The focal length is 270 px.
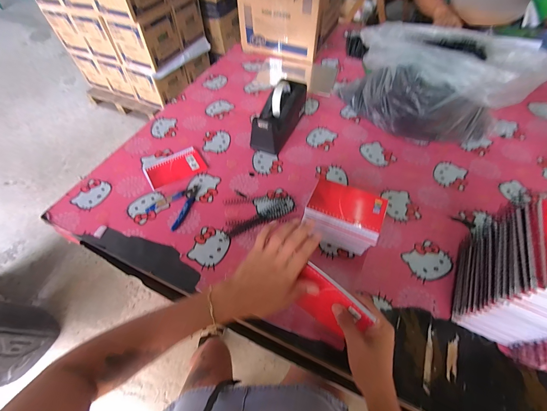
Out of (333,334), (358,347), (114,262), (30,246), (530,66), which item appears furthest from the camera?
(30,246)

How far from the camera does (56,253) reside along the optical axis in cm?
149.2

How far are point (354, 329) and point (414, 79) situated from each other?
0.54m

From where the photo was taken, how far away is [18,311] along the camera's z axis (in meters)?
1.04

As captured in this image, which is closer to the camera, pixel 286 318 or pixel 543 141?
pixel 286 318

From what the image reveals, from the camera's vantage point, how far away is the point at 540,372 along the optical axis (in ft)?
1.31

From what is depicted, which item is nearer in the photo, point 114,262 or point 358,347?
point 358,347

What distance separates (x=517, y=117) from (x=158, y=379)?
5.304ft

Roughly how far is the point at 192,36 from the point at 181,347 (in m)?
2.18

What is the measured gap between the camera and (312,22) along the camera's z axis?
2.773 feet

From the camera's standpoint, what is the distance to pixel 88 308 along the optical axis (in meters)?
1.34

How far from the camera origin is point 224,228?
548 mm

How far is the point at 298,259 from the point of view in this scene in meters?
0.39

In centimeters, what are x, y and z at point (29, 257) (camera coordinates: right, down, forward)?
(-140.7, 30.0, 153.1)

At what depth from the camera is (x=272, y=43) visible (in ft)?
3.16

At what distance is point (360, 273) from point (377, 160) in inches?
12.06

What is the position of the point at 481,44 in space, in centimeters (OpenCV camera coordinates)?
(50.7, -39.1, 64.6)

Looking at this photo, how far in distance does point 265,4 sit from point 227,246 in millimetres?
813

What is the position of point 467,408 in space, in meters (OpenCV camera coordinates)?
(0.276, 0.289, 0.378)

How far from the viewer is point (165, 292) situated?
0.50m

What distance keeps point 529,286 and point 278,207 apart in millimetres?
400

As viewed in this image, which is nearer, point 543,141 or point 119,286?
point 543,141

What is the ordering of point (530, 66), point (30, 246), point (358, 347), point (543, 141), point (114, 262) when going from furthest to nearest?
point (30, 246) → point (543, 141) → point (530, 66) → point (114, 262) → point (358, 347)
